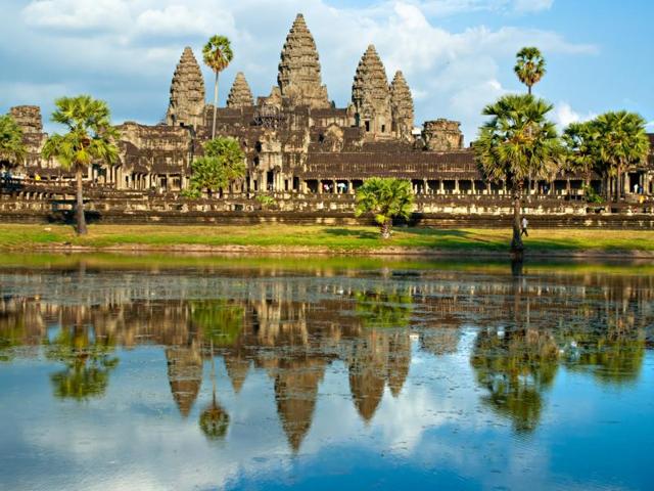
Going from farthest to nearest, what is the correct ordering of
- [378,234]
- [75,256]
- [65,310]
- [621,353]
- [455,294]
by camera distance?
1. [378,234]
2. [75,256]
3. [455,294]
4. [65,310]
5. [621,353]

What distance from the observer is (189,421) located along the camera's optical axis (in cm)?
1348

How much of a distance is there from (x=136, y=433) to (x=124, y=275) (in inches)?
954

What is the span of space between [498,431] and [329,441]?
233cm

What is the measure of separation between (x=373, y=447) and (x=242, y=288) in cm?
1970

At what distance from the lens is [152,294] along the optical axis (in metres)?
29.5

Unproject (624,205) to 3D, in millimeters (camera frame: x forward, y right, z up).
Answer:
(70000, 21042, 2851)

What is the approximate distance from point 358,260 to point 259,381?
3361 centimetres

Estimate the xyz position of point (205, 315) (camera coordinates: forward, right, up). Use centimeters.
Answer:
(2452, -300, -173)

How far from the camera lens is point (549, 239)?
194 ft

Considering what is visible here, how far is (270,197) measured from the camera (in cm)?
7856

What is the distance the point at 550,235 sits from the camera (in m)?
61.3

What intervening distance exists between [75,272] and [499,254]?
2463 centimetres

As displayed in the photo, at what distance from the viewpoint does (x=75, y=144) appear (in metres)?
59.8

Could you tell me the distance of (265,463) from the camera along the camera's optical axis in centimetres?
1166

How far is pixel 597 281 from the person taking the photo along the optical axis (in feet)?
120

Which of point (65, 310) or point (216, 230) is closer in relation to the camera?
point (65, 310)

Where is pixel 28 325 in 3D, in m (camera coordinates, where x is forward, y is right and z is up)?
(22.47, -6.78, -1.82)

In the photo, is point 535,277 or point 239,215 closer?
point 535,277

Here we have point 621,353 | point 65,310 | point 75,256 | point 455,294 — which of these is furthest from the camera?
point 75,256

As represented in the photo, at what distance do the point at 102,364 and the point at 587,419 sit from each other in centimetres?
854

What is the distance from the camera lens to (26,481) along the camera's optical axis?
10.9m

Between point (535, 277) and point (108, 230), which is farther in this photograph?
point (108, 230)
